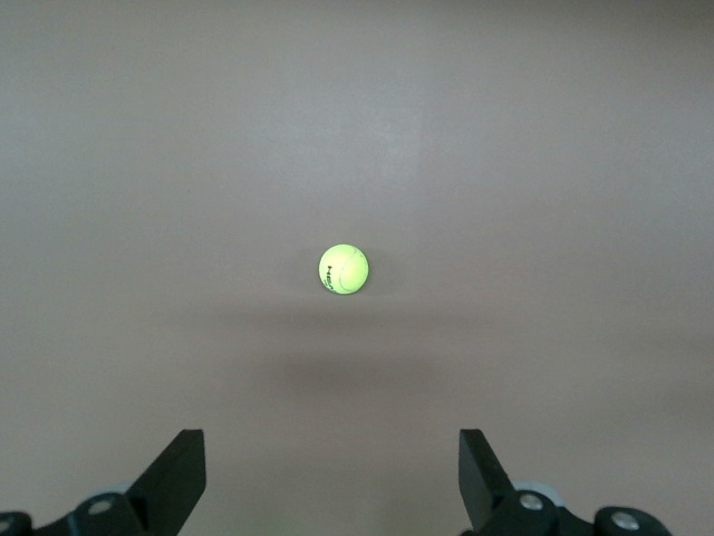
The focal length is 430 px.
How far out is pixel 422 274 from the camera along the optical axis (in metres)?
0.61

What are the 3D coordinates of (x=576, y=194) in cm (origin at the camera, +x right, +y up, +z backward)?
(30.0, 10.8, -59.8)

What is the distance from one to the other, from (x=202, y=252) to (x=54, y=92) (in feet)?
0.94

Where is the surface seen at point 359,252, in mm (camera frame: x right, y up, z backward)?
(-1, 26, -577)

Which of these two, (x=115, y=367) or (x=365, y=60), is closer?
(x=365, y=60)

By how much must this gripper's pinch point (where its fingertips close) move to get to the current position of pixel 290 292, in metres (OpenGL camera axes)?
(-0.089, 0.035, -0.453)

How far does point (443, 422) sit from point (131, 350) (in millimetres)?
473

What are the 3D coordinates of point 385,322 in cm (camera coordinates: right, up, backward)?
(3.6, -7.1, -62.4)

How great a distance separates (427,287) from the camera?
2.023 ft

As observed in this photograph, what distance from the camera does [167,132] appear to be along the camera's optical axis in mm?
584

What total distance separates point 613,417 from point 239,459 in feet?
1.86

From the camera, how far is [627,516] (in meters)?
0.10

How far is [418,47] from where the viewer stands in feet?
1.87

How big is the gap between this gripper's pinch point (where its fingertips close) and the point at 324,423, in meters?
0.51

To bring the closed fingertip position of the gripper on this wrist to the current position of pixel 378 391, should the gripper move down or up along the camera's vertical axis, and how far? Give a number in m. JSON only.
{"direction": "down", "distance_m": 0.113}

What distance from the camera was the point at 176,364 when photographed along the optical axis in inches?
24.86

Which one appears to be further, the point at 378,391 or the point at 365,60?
the point at 378,391

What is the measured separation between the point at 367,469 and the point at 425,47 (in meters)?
0.61

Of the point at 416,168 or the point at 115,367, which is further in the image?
the point at 115,367

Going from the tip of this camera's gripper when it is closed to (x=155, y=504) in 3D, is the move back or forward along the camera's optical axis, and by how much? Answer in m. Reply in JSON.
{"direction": "back", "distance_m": 0.049}

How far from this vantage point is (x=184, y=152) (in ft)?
1.93

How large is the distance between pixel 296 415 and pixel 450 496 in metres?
0.27

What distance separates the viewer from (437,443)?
2.135 ft

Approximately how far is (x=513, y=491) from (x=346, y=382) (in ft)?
1.77

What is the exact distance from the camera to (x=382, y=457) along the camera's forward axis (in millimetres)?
653
